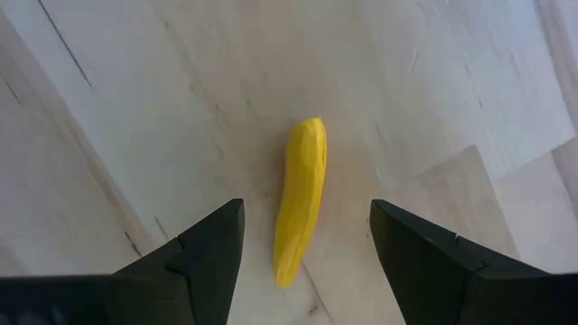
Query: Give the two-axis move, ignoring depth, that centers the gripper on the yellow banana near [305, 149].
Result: Left 4 mm, up 23 mm
